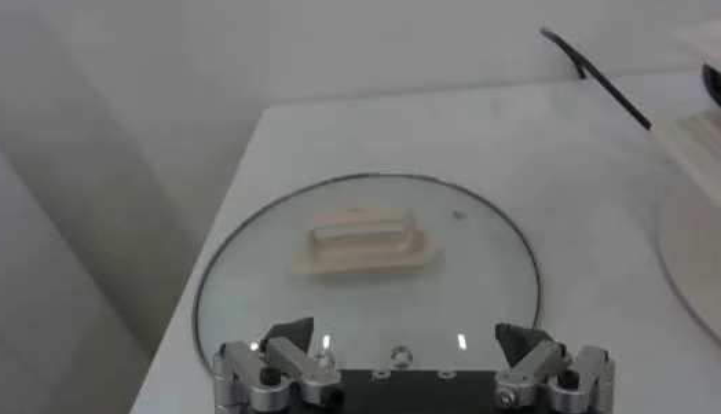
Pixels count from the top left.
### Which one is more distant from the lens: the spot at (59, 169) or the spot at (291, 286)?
The spot at (59, 169)

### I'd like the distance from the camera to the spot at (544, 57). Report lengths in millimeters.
Approx. 597 mm

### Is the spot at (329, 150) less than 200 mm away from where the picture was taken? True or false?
False

